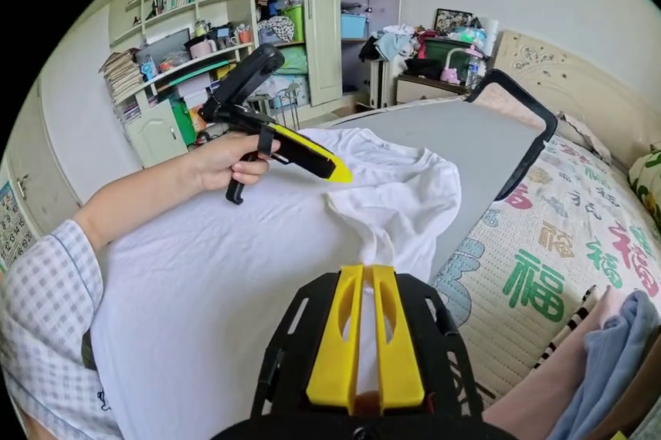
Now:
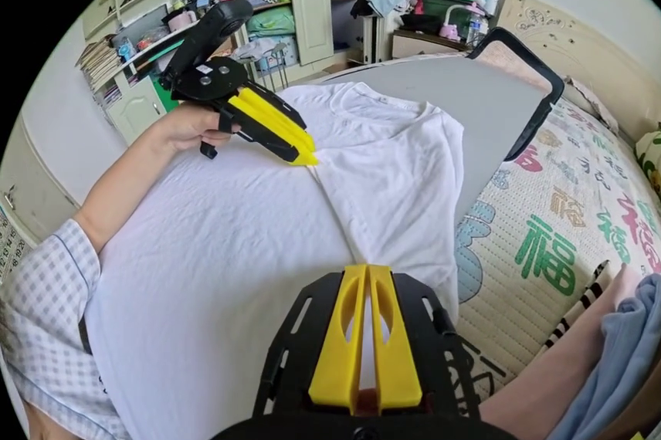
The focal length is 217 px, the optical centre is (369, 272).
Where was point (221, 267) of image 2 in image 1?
[233, 289]
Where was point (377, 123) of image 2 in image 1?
[379, 168]
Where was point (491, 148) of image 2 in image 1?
[483, 190]
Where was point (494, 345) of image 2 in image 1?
[483, 369]
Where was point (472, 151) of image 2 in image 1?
[465, 193]
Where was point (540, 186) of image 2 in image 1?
[530, 222]
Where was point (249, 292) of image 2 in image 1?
[259, 313]
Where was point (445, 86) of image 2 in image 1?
[443, 131]
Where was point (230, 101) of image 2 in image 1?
moved
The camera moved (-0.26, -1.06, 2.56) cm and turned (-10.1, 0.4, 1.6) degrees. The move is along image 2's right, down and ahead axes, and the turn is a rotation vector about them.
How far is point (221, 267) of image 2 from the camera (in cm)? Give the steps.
Same point in image 1: (233, 289)
Lens distortion: too large to triangulate
Depth ~ 20.5 cm
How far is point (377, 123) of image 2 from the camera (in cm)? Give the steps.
Same point in image 1: (379, 168)
Lens distortion: too large to triangulate
Depth ~ 31.9 cm
